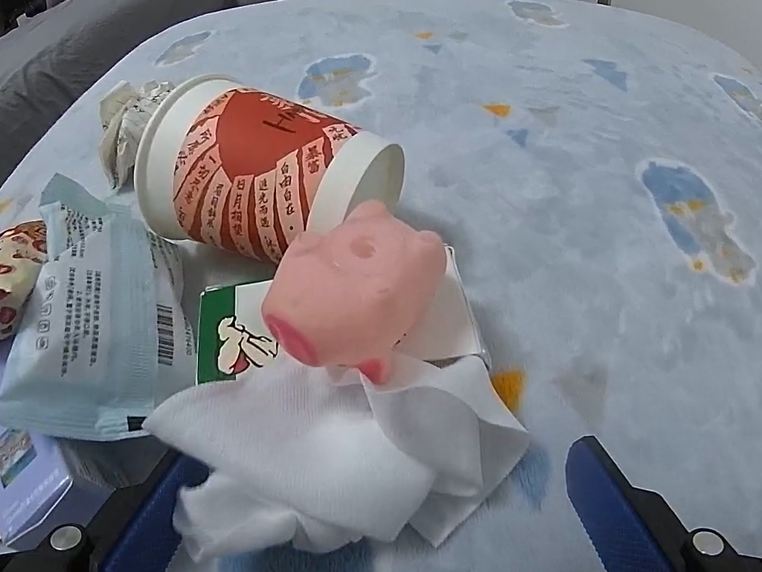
<question>which way does the light blue packet move in the image to get to the paper cup, up or down?</question>
<answer>Up</answer>
<question>Is the measured width of the pink pig toy below 70 millimetres?</question>
<answer>Yes</answer>
<question>To end up at the pink pig toy, should the light blue packet be nudged left or right?</question>
<answer>Right</answer>
<question>Taking the snack wrapper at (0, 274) as the reference point, is the pink pig toy to the right or to the left in the picture?</question>
<answer>Right</answer>
<question>Moving the paper cup toward the light blue packet: is that a move to the left or to the right in this view?</question>
<answer>Left</answer>
